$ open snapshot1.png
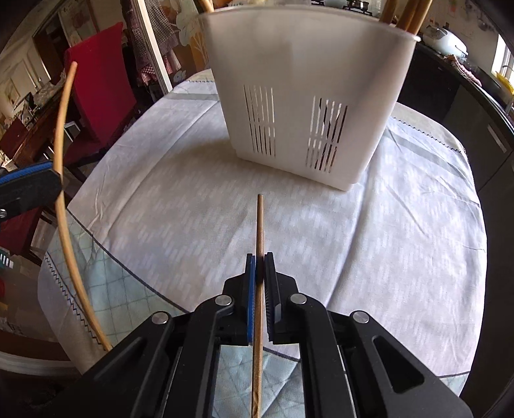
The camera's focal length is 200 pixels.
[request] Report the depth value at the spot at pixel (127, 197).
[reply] 21.1 centimetres
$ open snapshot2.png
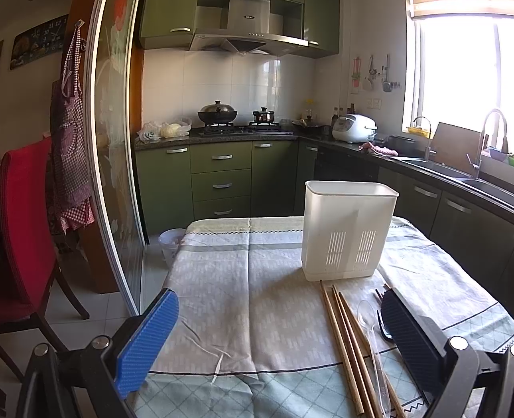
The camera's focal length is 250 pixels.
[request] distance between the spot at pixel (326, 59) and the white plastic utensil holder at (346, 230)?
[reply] 241.0 centimetres
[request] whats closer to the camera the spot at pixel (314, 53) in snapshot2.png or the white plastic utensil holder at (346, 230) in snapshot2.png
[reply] The white plastic utensil holder at (346, 230) in snapshot2.png
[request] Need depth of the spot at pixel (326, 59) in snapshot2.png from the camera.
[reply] 209.6 centimetres
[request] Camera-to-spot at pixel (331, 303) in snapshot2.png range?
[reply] 34.0 centimetres
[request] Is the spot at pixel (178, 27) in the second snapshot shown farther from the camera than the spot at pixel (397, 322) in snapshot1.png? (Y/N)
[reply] Y
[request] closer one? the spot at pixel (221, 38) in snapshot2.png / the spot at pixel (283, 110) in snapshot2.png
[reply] The spot at pixel (221, 38) in snapshot2.png
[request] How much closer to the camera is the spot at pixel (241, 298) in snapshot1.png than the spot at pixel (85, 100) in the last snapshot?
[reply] 53.3 centimetres
